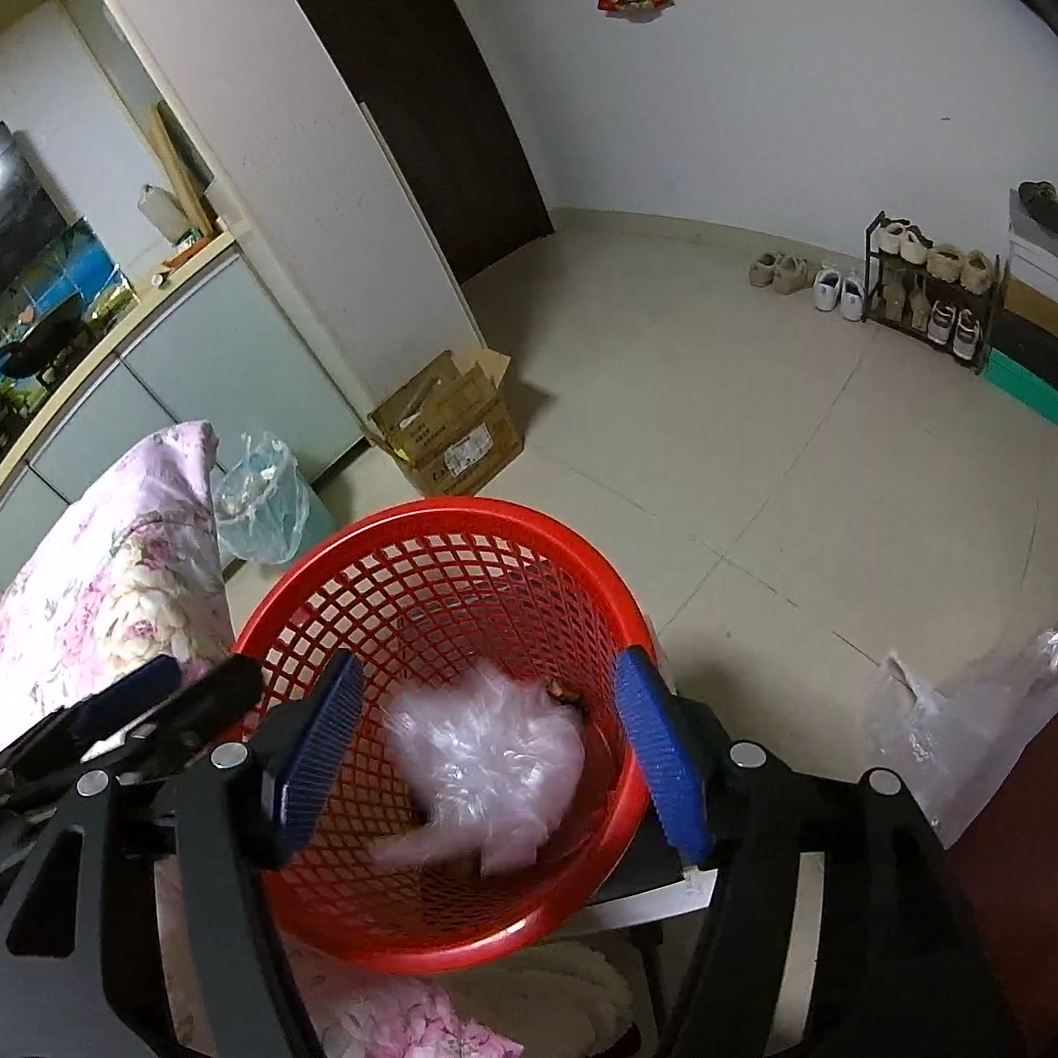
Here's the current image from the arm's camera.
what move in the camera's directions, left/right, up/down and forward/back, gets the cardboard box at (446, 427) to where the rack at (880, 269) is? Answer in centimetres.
right: 117.3 centimeters; up: 50.3 centimeters; back: 14.1 centimeters
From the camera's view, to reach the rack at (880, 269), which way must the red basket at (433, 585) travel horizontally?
right
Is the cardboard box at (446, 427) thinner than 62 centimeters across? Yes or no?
yes
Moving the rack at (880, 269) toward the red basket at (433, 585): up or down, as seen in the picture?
down
